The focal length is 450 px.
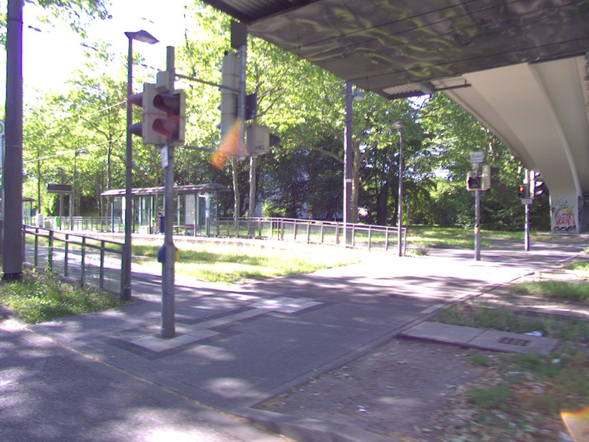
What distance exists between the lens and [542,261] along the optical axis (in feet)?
50.3

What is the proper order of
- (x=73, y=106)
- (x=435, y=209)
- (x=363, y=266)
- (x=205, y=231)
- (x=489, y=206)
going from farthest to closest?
1. (x=435, y=209)
2. (x=489, y=206)
3. (x=73, y=106)
4. (x=205, y=231)
5. (x=363, y=266)

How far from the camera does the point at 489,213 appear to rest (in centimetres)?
3680

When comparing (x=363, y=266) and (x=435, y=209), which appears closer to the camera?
(x=363, y=266)

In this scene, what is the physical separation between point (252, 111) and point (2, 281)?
234 inches

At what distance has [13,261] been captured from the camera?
402 inches

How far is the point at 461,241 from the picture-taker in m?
25.4

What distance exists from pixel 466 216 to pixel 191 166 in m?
28.1

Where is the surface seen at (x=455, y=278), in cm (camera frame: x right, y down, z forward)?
(351, 121, 1007)

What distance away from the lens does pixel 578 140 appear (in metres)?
23.2

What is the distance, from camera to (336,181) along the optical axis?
4396 cm

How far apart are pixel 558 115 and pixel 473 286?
13.1m

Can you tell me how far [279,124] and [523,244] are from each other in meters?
14.7

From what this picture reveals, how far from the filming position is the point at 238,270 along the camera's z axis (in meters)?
10.8

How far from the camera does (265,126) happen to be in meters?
6.16

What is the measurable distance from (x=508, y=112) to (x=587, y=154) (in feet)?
44.8

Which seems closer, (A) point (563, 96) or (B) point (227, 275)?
(B) point (227, 275)

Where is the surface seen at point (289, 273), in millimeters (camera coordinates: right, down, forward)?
(-121, 1186, 10604)

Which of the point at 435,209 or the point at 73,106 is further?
the point at 435,209

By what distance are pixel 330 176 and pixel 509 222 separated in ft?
51.2

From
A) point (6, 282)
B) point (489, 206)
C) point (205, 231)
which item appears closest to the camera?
point (6, 282)

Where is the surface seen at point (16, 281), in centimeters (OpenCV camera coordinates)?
(-528, 112, 846)

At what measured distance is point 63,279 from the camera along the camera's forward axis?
29.3 ft
